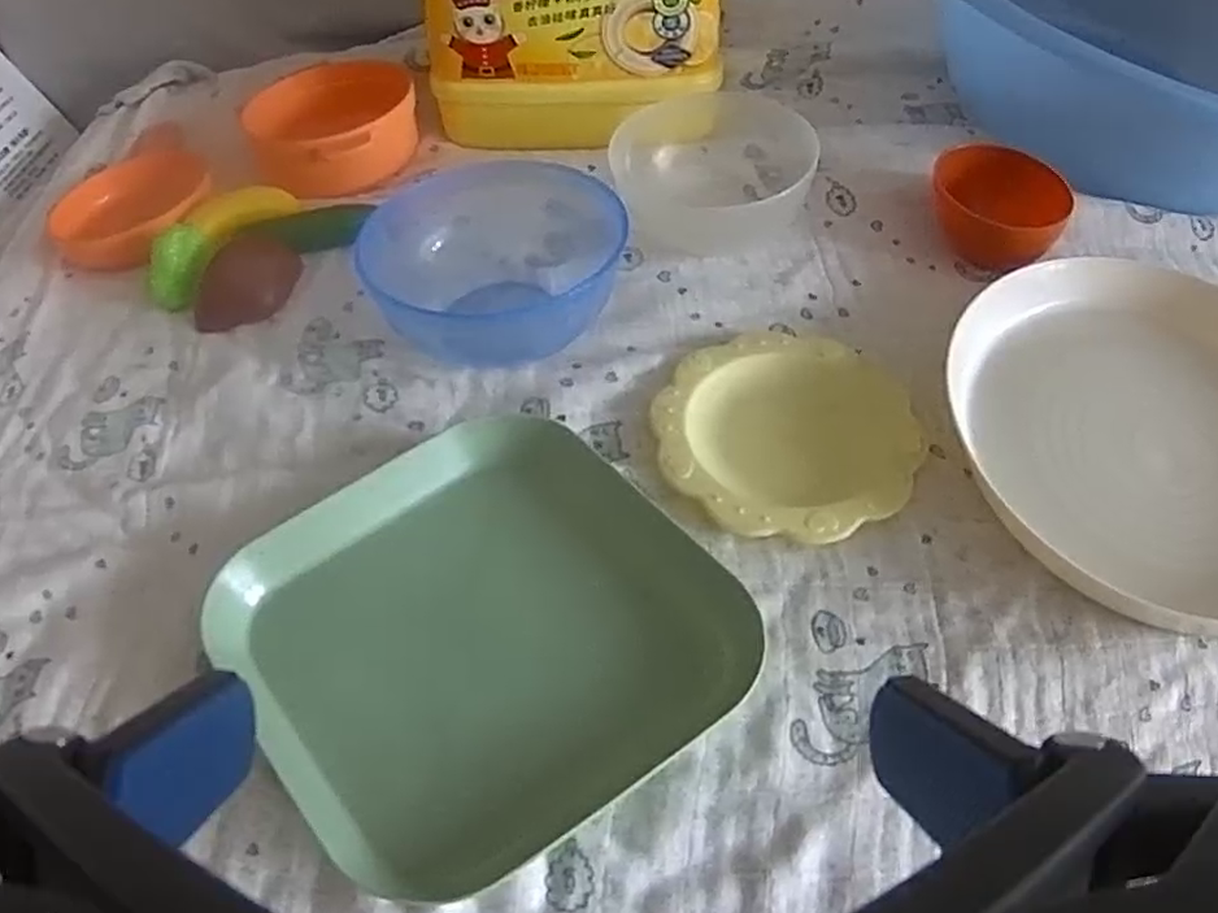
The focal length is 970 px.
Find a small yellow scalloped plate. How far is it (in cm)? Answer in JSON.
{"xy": [790, 435], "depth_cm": 33.6}
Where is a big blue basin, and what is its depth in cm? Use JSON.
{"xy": [1134, 30], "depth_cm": 50.0}
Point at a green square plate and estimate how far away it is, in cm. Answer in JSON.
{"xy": [484, 653], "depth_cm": 28.8}
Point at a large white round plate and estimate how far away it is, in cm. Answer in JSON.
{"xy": [1166, 439], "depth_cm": 32.0}
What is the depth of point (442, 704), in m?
0.277
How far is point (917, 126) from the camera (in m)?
0.460
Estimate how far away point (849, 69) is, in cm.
49.3
